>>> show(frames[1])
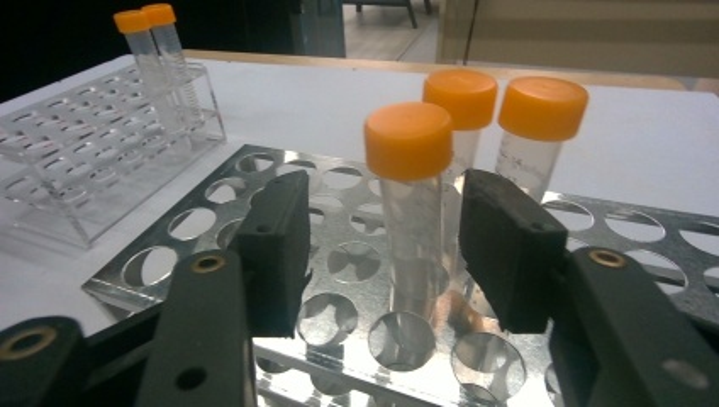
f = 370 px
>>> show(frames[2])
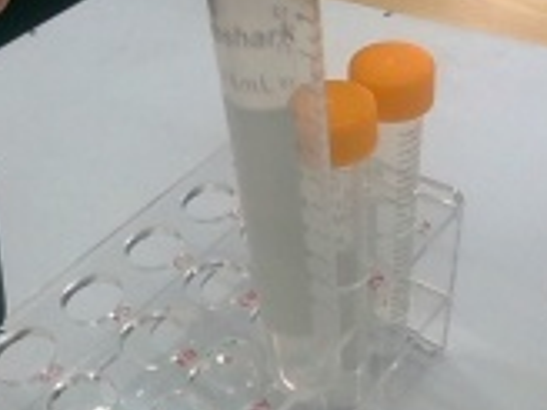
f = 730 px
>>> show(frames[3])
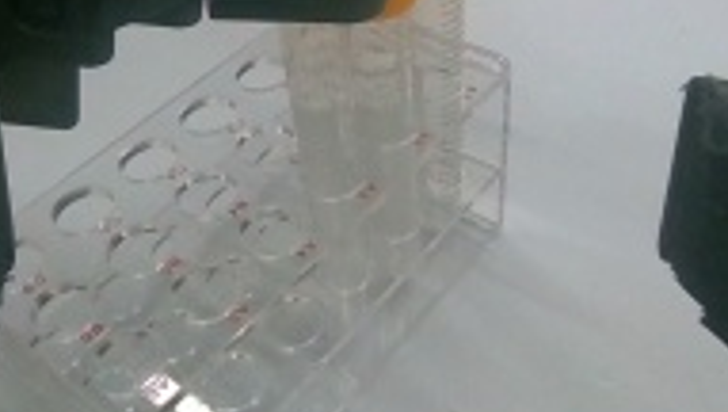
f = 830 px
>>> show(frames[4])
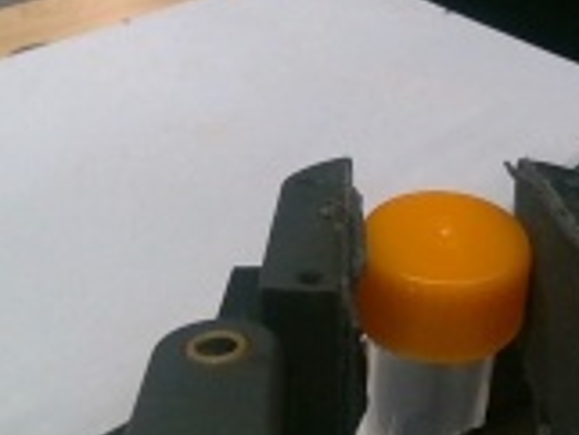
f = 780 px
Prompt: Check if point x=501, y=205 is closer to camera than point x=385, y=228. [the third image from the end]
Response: nope

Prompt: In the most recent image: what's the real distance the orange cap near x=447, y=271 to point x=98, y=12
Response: 0.53m

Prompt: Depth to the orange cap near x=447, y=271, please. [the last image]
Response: 0.09m

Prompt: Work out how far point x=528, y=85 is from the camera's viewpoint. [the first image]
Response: 0.10m

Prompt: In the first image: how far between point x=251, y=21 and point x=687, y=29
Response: 1.53m

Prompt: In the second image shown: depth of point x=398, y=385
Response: 0.25m

